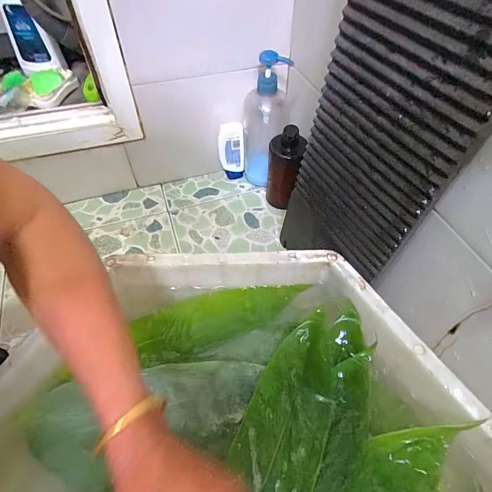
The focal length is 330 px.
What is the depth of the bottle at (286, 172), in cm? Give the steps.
Opposite edges: (293, 124), (270, 204)
True size ≈ 15.8 cm
Apparent size = √((293 − 270)² + (204 − 124)²) = 83 px
Depth = focal length × true size ÷ apparent size = 330 × 15.8 ÷ 83 = 62.8 cm
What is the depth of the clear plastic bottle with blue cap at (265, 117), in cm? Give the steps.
Opposite edges: (271, 49), (258, 186)
True size ≈ 26.0 cm
Apparent size = √((271 − 258)² + (186 − 49)²) = 138 px
Depth = focal length × true size ÷ apparent size = 330 × 26.0 ÷ 138 = 62.2 cm
